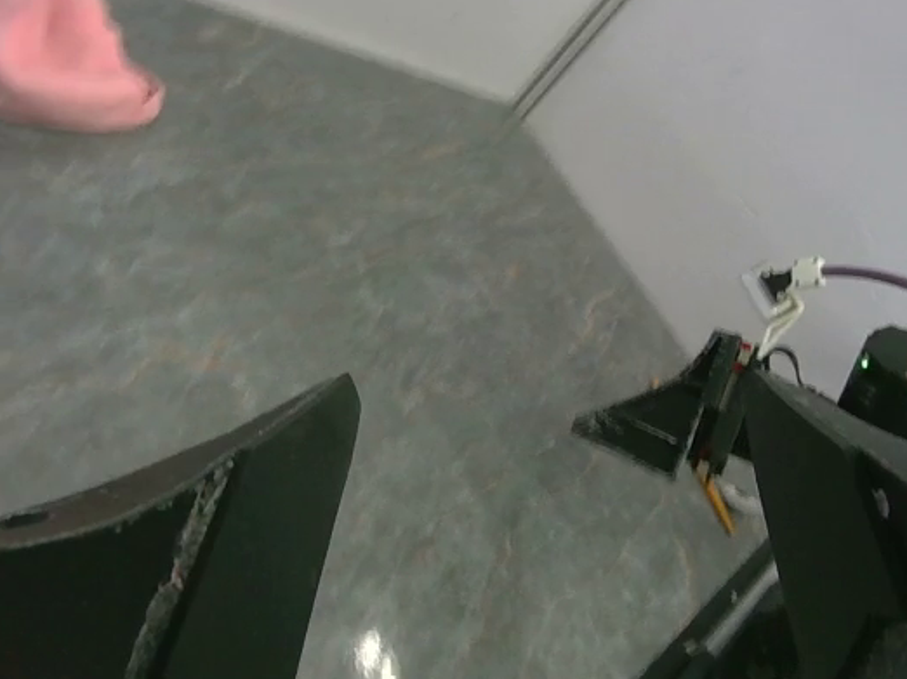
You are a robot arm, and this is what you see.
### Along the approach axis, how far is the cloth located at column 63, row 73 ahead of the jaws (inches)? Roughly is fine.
about 12 in

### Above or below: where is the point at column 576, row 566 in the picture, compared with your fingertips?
below

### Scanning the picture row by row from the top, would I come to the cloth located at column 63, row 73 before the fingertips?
yes

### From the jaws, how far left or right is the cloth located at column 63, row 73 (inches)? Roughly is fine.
12 in left

